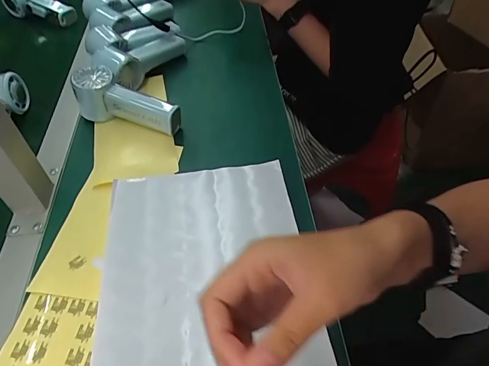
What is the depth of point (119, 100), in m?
0.481
